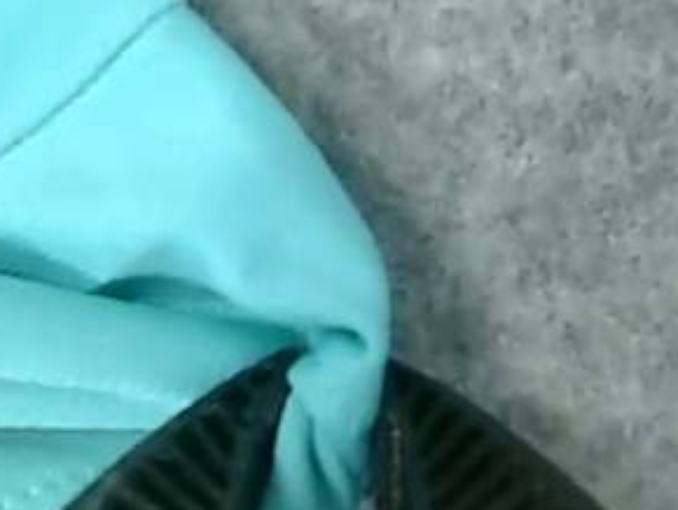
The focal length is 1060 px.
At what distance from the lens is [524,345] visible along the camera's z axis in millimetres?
131

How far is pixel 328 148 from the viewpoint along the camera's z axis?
12.6 cm

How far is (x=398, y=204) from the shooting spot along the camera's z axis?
12.7 cm

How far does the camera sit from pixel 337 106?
125 mm

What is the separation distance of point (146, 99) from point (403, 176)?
3.1 cm

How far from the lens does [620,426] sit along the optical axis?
13.2 centimetres

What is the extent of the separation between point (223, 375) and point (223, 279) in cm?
1.2

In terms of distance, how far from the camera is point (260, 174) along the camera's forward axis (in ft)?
0.390

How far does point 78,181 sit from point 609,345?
0.217 feet

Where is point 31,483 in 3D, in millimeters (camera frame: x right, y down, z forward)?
(-36, 27, 127)

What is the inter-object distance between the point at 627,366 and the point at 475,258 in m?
0.024

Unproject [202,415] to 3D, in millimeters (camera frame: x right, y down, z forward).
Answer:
(-15, 17, 115)

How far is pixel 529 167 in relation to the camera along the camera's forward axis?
126 mm

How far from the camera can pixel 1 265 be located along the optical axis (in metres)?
0.125

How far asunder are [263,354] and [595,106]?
50 mm

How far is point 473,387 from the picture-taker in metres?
0.132

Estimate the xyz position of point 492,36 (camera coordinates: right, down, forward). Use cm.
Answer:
(1.8, -2.6, 12.3)

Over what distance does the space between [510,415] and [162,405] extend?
0.140 ft
